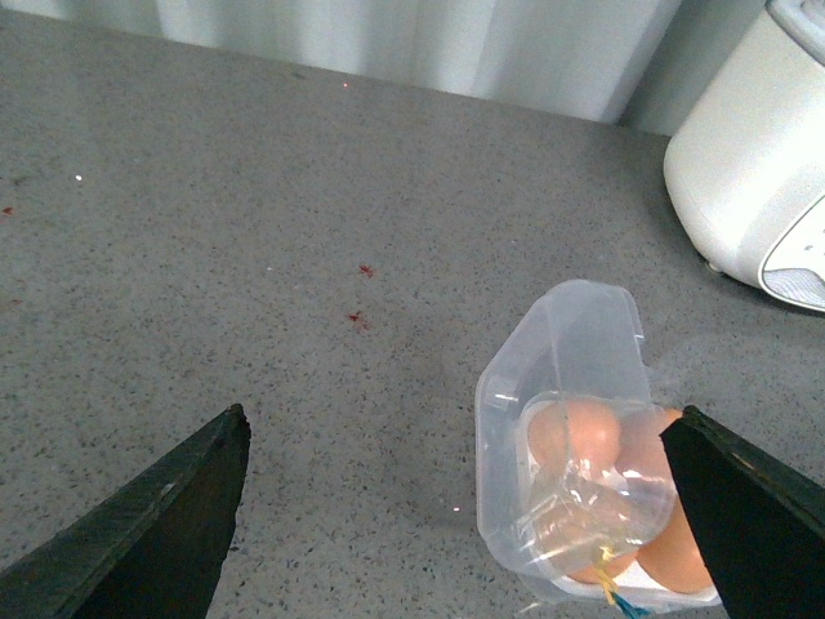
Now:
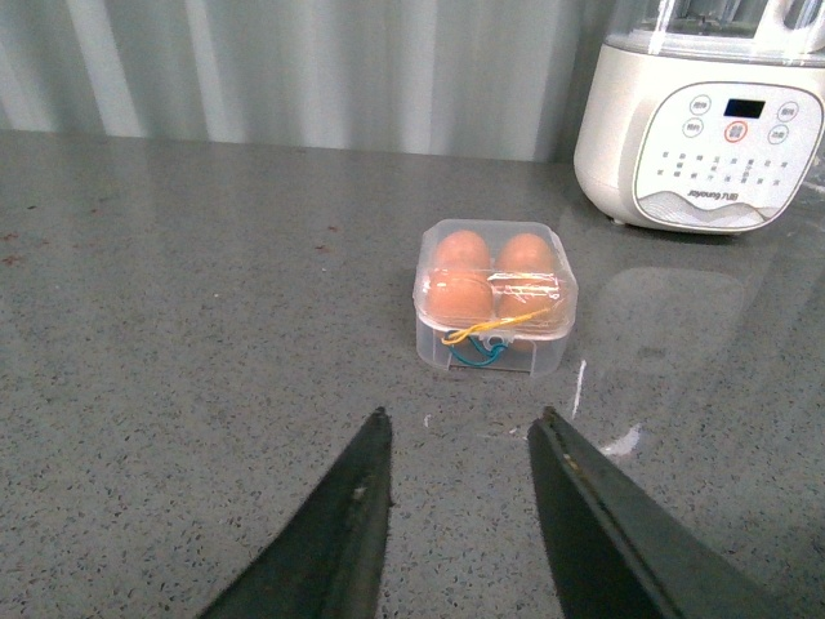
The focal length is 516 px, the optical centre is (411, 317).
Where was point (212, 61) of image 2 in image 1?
out of view
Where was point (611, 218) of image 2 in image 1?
[705, 260]
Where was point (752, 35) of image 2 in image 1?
out of view
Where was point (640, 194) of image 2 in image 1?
[769, 266]
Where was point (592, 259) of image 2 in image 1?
[694, 350]
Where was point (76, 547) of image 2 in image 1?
out of view
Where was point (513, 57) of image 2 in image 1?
out of view
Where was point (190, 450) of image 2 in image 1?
out of view
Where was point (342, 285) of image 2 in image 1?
[396, 411]
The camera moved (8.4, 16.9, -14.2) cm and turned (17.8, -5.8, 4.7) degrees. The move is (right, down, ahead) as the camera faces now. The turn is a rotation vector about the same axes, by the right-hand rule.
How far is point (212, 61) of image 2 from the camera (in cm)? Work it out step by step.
In image 1: out of view, so can't triangulate
Depth by eye ≈ 70.1 cm
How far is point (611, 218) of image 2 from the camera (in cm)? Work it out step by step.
In image 1: (705, 260)
Lens distortion: small
With the camera's turn undone = (705, 260) rotated by (-17.8, 5.8, -4.7) degrees = (782, 395)
Disparity in y = 395 − 218 = 177 px
Pixels from centre = 395 − 317 = 78 px
Depth = (focal length × move down − pixels from centre × move ahead) ÷ disparity = (516 × 16.9 − 78 × (-14.2)) ÷ 177 = (8720.4 − (-1107.6)) ÷ 177 = 9828 ÷ 177 = 55.5 cm
